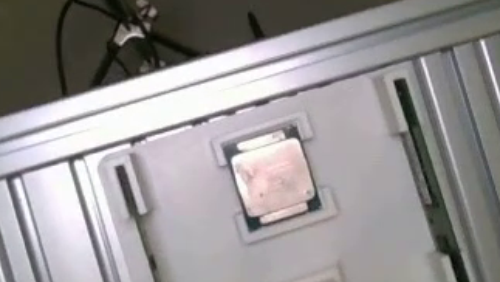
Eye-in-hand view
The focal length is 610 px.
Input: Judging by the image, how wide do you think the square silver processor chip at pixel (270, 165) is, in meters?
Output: 0.043 meters
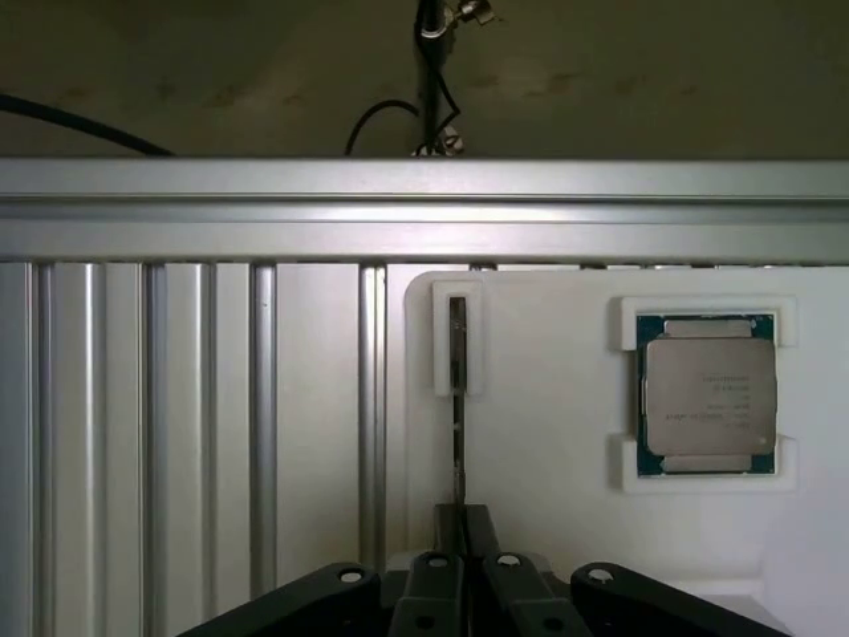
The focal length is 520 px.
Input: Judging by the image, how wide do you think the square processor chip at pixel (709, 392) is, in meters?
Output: 0.044 meters
